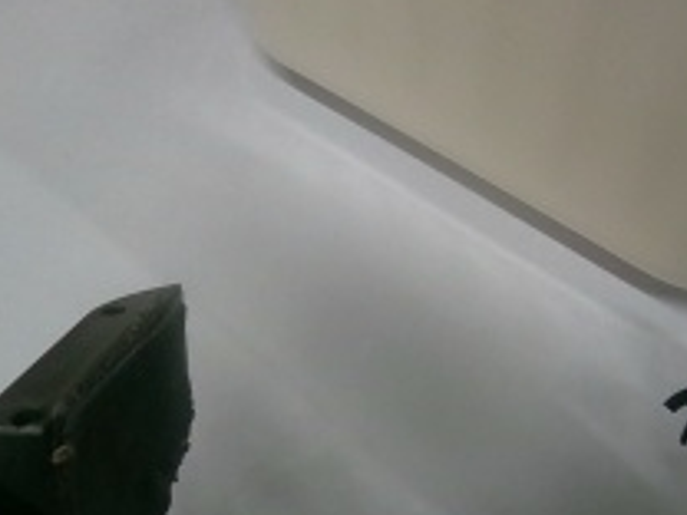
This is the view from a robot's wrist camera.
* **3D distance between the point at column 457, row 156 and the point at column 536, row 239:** 23 mm.
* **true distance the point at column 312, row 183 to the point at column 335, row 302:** 32 mm.
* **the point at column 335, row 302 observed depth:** 138 mm.
